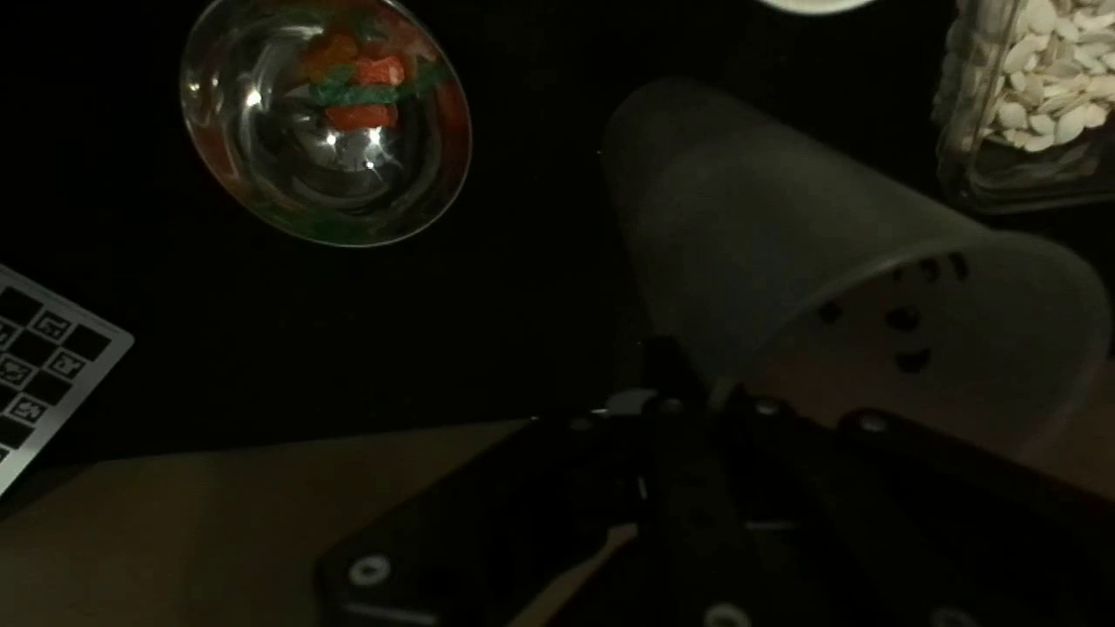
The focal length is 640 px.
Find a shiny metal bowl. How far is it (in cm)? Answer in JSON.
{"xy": [260, 166], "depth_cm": 29.1}
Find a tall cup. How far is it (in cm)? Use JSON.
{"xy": [775, 210], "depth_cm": 14.5}
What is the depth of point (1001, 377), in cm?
16.8
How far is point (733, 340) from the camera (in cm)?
13.5
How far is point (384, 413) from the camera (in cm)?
47.3
